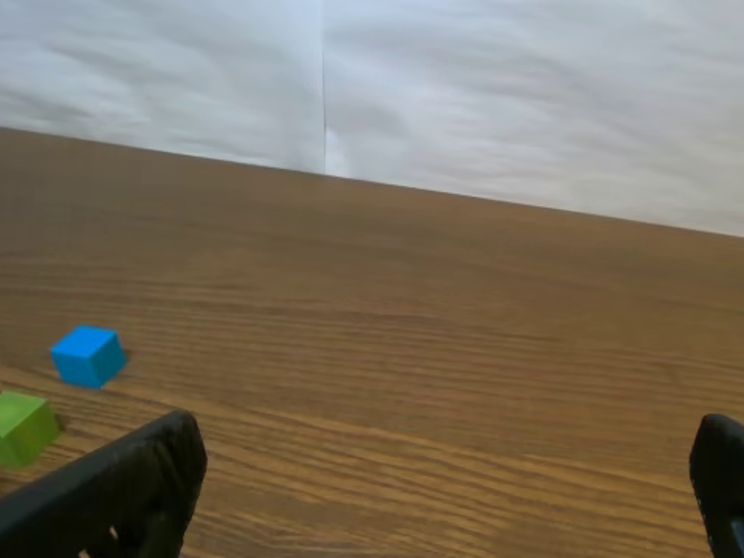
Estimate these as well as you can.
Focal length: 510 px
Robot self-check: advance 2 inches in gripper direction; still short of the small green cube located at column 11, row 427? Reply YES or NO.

YES

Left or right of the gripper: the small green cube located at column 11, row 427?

left

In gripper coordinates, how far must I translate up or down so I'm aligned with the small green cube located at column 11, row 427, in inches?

4.5 inches down

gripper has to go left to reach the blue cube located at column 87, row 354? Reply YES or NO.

YES

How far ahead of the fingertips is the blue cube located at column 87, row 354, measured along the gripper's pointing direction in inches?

approx. 6.9 inches

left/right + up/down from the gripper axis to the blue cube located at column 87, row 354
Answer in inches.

8.8 inches left; 4.4 inches down

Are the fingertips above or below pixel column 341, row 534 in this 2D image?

above

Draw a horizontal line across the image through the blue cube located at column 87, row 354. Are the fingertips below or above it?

below

